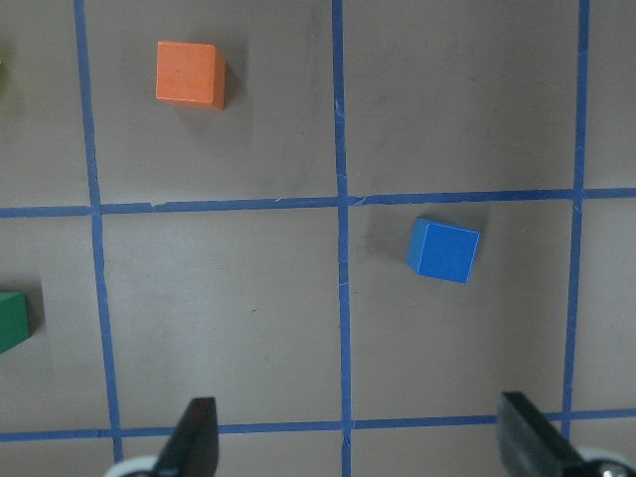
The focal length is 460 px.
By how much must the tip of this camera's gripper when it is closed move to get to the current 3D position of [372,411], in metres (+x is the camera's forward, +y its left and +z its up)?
(0.332, -0.044, -0.127)

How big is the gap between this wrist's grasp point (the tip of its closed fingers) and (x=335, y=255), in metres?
0.311

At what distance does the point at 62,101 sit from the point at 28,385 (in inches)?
11.55

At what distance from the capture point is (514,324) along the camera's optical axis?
18.94 inches

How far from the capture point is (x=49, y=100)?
0.443 m

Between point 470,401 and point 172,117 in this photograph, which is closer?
point 172,117

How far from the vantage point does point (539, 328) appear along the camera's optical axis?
482mm

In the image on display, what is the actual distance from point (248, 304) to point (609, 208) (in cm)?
37.9

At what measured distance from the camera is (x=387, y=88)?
447mm

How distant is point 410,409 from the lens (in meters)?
0.492

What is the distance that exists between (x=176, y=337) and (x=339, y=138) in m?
0.262

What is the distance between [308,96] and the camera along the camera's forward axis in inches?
17.57

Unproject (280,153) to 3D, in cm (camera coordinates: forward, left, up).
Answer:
(45.3, 3.9, 8.3)

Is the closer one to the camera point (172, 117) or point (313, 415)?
point (172, 117)

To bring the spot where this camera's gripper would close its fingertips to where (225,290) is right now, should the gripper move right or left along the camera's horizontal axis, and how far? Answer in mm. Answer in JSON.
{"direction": "left", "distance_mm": 109}

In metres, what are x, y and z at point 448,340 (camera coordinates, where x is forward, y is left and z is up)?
(0.482, -0.134, -0.106)

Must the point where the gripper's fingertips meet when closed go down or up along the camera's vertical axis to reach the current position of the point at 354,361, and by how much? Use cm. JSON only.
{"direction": "down", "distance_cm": 7.1}

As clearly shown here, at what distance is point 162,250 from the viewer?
465 millimetres

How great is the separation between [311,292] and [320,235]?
0.060 m

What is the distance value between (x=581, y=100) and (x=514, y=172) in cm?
9.4

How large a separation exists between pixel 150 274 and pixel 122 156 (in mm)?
120

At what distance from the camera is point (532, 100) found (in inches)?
17.72

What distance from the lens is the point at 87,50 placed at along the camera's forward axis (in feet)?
1.435

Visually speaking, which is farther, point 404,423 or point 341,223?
point 404,423

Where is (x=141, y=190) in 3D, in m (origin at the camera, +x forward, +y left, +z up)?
(0.456, 0.176, 0.048)
